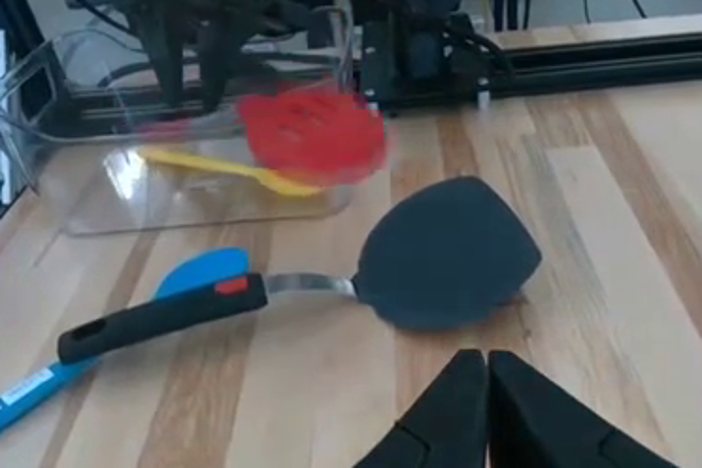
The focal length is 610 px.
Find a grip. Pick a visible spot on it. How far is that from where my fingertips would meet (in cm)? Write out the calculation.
Where the fingertips would meet: pixel (488, 373), depth ≈ 10.9 cm
Grip: pixel (233, 297), depth ≈ 35.6 cm
Forward = object depth - fingertip depth = 35.6 - 10.9 = 24.7 cm
Right of the fingertips ≈ -12.5 cm
Down from the fingertips ≈ -0.2 cm
Straight-line distance = √(forward² + right² + down²) = √(24.7² + (-12.5)² + (-0.2)²) = 27.7 cm
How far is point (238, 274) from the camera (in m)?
0.397
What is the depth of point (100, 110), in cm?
60.1
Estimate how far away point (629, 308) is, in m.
0.371
